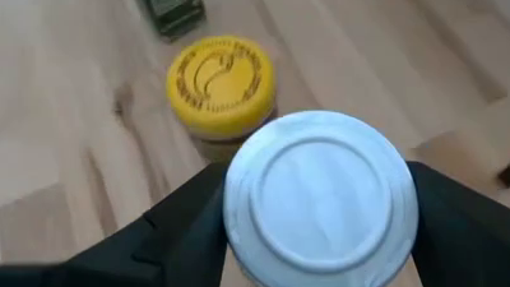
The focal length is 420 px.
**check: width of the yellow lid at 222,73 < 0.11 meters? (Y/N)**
Y

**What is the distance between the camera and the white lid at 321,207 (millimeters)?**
91 millimeters

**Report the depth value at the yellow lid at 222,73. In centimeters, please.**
18.6 centimeters

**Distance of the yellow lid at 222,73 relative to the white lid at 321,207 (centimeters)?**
10.7 centimeters

